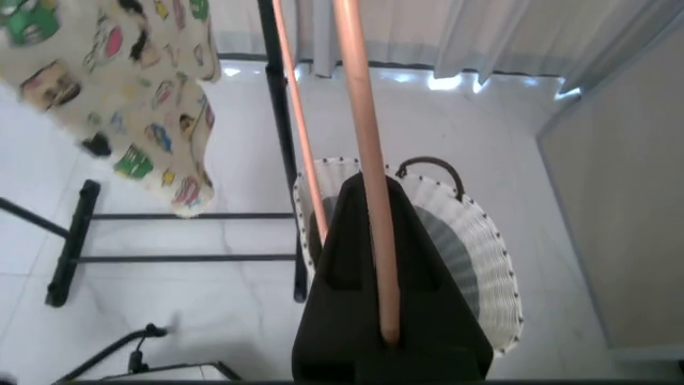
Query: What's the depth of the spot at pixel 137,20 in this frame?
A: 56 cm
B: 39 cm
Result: B
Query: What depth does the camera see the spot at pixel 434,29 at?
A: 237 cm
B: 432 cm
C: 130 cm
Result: C
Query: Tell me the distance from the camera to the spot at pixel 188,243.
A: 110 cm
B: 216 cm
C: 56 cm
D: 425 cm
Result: A
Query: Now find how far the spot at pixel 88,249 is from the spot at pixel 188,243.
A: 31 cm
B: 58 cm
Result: A
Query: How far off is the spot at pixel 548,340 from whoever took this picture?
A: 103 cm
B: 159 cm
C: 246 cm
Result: A
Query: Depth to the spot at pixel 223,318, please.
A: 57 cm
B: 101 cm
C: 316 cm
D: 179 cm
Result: B
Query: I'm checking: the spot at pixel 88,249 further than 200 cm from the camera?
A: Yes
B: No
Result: B
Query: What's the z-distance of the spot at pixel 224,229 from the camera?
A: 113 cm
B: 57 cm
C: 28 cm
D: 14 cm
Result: A
